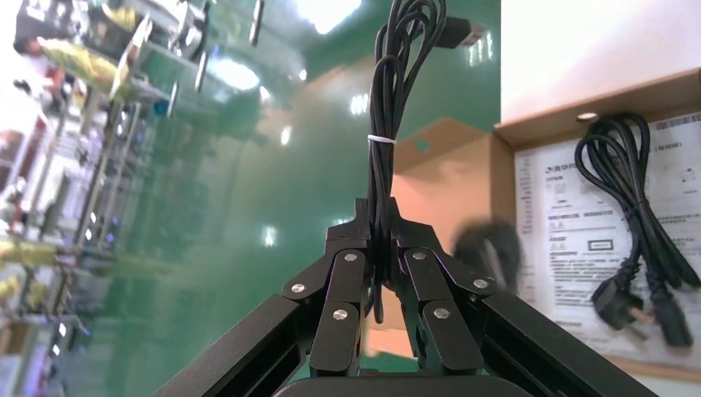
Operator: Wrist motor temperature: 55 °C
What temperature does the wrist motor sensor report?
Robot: 55 °C
Operator: Point x=653, y=48 or point x=671, y=306: which one is farther away from the camera?
Robot: point x=653, y=48
Operator: Please tell me the depth of point x=662, y=270 as seen from the camera. (Unit: metres) Roughly is fine. Digits only.
Robot: 0.30
Operator: Measure the spot seen at x=488, y=248 to point x=455, y=133, straight line. (Unit: metres) Roughly is fine. Digits only.
Robot: 0.14
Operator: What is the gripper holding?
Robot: A bundled black cable
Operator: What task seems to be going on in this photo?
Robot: Packing power cords into boxes
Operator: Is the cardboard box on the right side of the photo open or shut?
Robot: Open
Operator: Work out how far point x=628, y=39 is from the camera's viewpoint. (Unit: metres) Roughly is fine. Digits only.
Robot: 0.38
